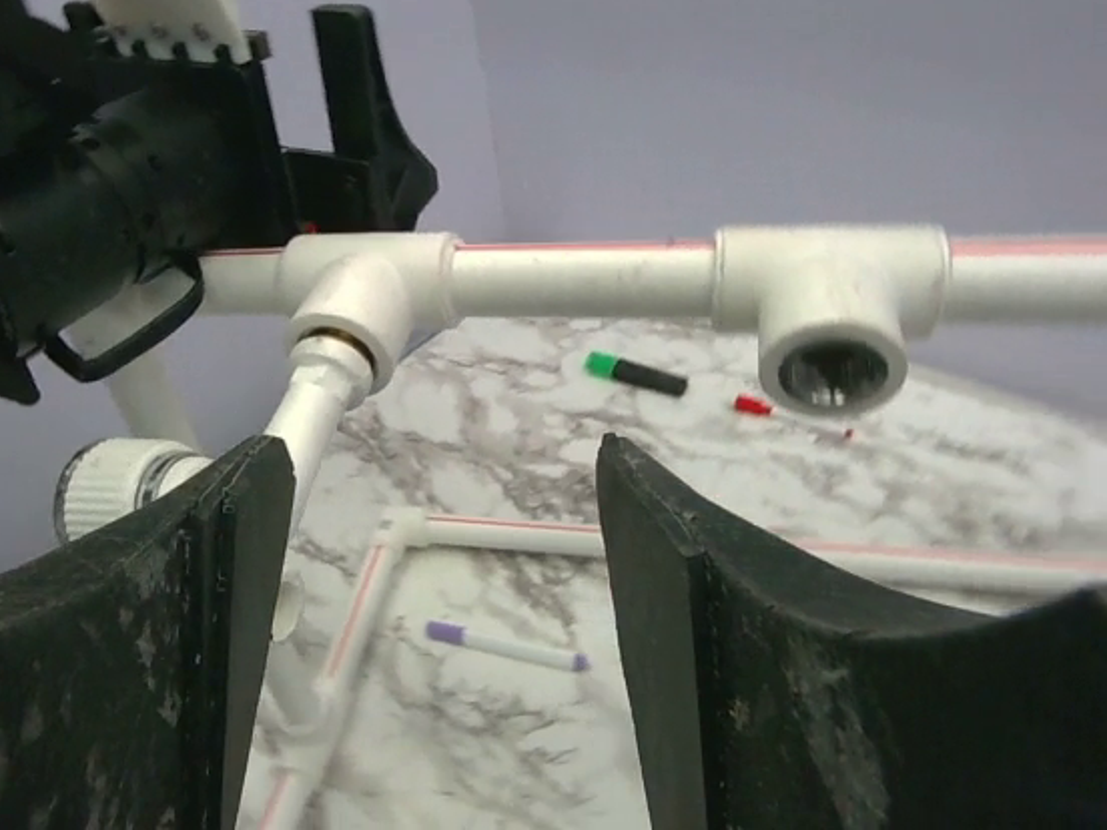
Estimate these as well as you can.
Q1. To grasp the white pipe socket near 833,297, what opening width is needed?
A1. 0.060 m

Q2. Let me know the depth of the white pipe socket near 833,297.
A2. 0.208 m

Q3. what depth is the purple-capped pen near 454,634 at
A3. 0.592 m

